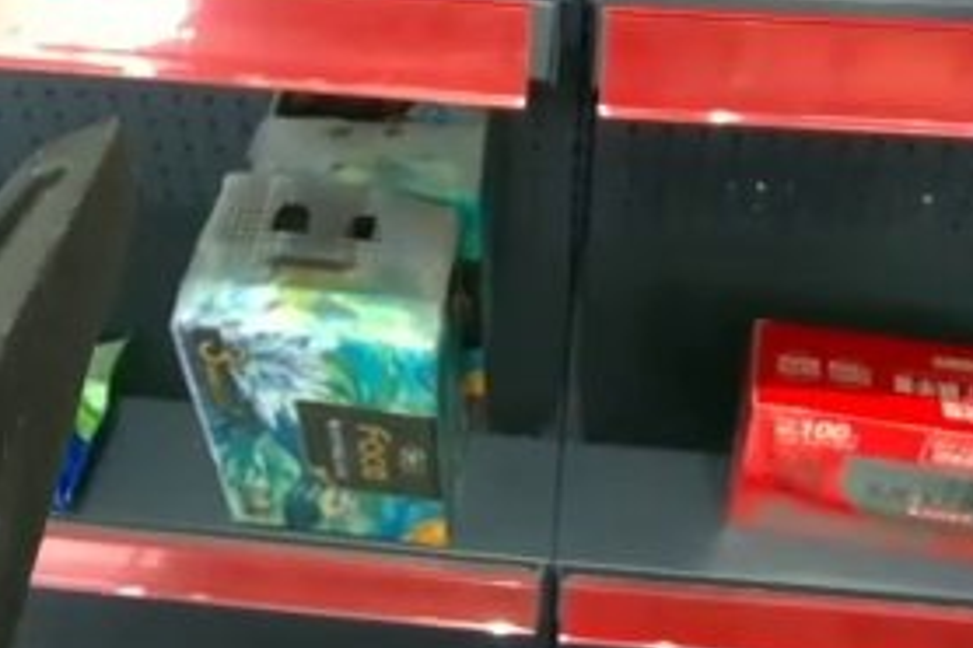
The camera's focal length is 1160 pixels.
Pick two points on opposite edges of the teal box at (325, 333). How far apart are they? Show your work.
Real span ≈ 20.2 cm
Edge pixels: (301, 526), (345, 182)
Span in the image = √((345 − 301)² + (526 − 182)²) = 347 px
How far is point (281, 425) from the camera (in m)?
0.61
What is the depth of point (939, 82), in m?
0.40
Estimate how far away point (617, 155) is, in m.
0.75
